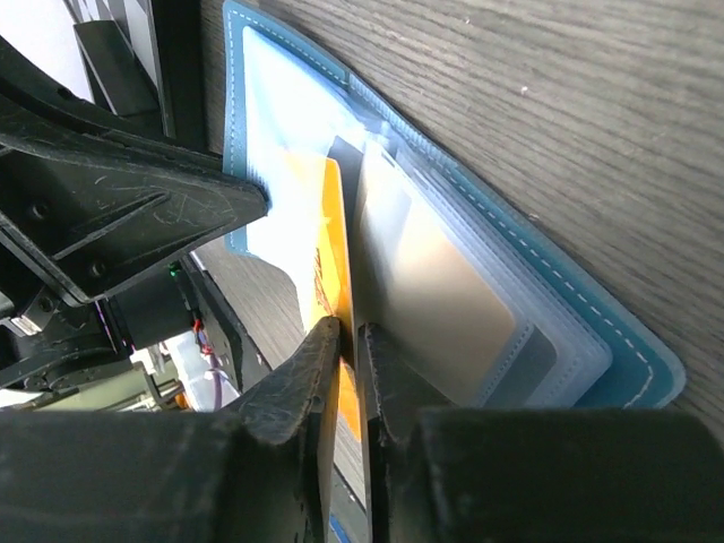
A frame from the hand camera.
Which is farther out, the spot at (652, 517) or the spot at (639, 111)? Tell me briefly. Looks like the spot at (639, 111).
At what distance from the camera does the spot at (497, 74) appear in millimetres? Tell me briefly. Estimated at 92 millimetres.
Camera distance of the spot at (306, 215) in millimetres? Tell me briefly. 164 millimetres from the camera.
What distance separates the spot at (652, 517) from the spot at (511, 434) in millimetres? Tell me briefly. roughly 9 millimetres
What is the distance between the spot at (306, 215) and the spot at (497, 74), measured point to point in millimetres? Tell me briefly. Close to 87 millimetres.
